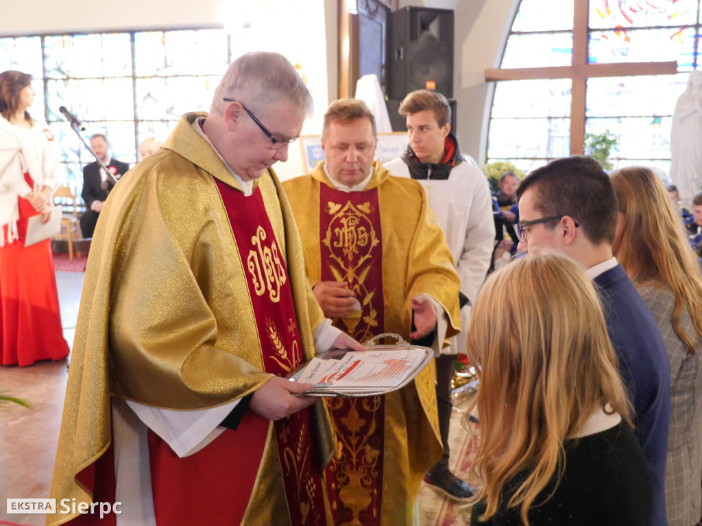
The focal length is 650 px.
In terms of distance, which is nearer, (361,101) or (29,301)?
(361,101)

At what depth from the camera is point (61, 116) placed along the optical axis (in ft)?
38.6

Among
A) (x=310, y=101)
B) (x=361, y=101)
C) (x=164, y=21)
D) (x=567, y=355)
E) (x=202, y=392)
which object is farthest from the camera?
(x=164, y=21)

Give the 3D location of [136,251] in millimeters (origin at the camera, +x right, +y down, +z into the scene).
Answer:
(-515, -29, 1566)

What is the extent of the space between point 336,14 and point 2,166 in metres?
3.25

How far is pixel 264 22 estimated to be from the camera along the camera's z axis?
586 centimetres

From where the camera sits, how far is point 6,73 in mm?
4965

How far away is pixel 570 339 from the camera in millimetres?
1209

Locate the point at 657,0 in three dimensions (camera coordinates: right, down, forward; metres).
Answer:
(5.30, -4.54, 11.27)

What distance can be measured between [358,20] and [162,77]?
5.93 meters

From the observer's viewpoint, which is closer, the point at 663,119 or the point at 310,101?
the point at 310,101

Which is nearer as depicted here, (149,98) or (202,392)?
(202,392)

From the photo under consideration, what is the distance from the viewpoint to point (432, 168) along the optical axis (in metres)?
3.42

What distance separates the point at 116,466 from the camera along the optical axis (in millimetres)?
1641

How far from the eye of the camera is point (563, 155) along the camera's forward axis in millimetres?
12297

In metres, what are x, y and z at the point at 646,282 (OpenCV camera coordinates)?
(0.79, 0.05, 1.74)

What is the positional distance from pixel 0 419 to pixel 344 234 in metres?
2.98

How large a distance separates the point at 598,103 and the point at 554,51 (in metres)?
1.24

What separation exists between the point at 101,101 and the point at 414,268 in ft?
34.9

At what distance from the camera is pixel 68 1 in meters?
10.7

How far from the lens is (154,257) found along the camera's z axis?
156cm

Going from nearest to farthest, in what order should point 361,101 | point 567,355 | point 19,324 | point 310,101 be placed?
1. point 567,355
2. point 310,101
3. point 361,101
4. point 19,324

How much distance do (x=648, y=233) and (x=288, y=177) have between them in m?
4.61
